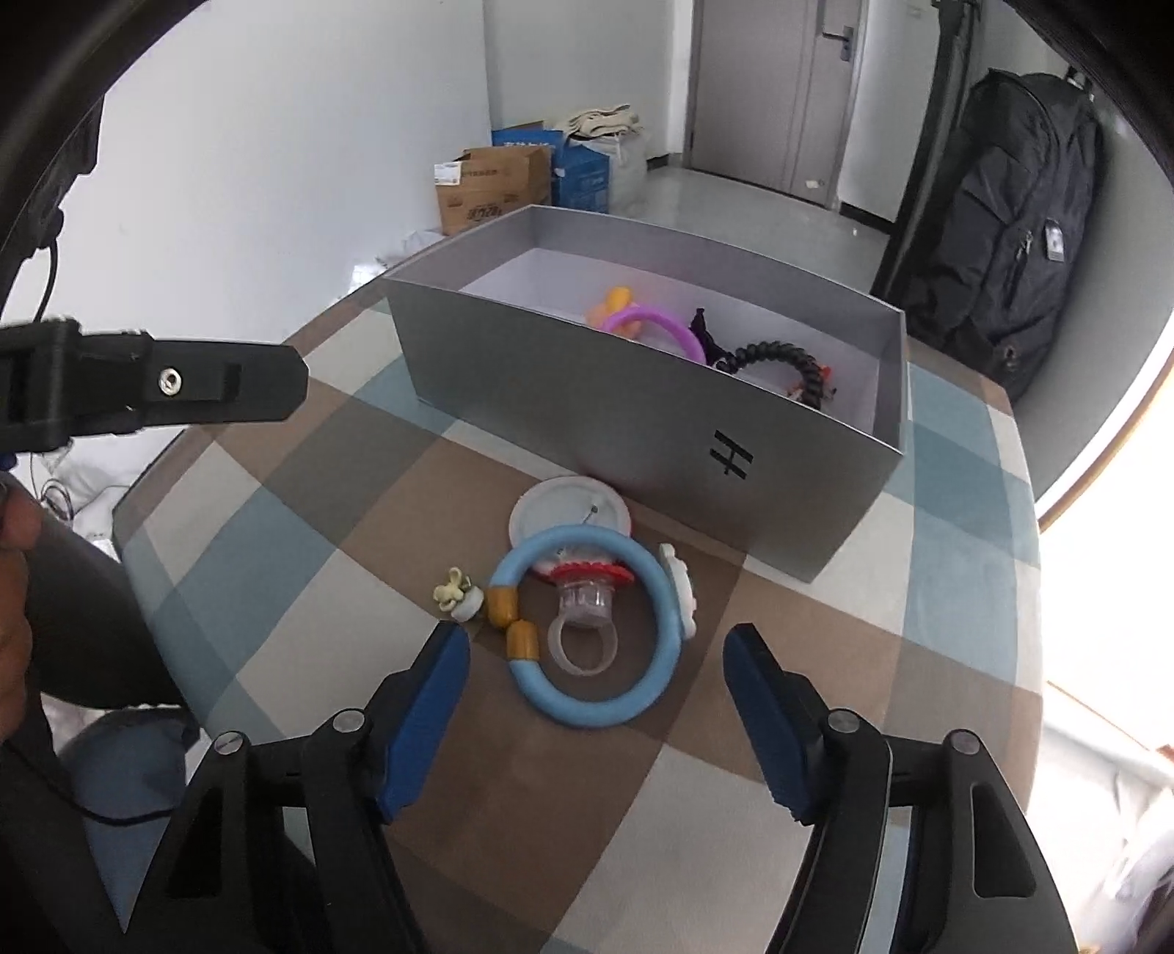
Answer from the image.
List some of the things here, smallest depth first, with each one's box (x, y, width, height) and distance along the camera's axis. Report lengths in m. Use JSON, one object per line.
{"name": "blue ring toy", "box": [489, 525, 194, 203], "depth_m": 0.114}
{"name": "clear pacifier", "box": [547, 562, 88, 115], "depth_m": 0.122}
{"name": "gray box", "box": [387, 206, 520, 374], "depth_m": 0.134}
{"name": "black coiled hair tie", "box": [690, 308, 135, 102], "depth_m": 0.159}
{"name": "purple ring", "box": [599, 305, 106, 60], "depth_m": 0.191}
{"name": "orange toy", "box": [586, 286, 55, 53], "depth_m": 0.194}
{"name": "brown cardboard box", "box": [435, 145, 116, 91], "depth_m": 0.867}
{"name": "blue box", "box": [492, 126, 118, 87], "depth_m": 1.041}
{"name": "white bag", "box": [581, 132, 66, 85], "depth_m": 1.123}

